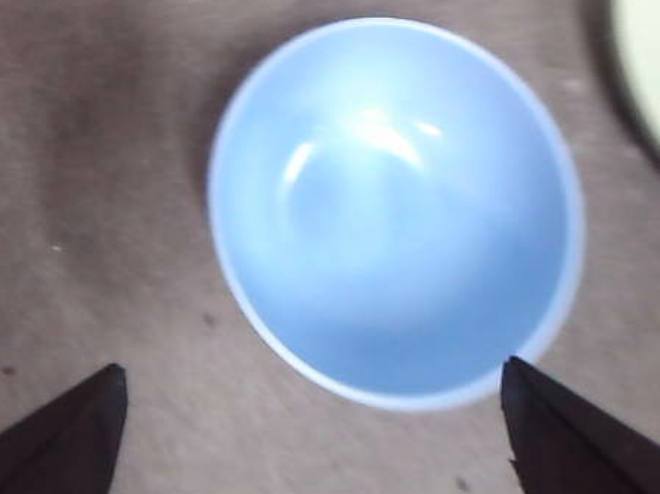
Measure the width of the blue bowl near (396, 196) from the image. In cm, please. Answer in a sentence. The estimated width of the blue bowl near (396, 196) is 13.8 cm.
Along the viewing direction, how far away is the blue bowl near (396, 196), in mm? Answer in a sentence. The blue bowl near (396, 196) appears at a camera distance of 280 mm.
